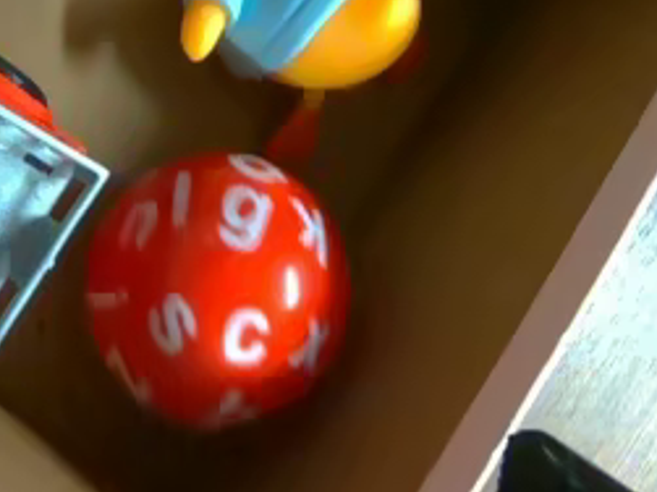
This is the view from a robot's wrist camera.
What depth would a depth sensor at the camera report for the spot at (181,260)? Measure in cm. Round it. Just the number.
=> 19
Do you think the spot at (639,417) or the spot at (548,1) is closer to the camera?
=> spot at (548,1)
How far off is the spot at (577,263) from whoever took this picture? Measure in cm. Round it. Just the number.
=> 18
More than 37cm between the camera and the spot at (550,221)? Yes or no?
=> No
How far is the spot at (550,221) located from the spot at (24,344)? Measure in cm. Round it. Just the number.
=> 13
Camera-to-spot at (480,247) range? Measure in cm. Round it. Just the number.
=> 21
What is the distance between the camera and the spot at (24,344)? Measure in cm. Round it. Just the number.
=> 22
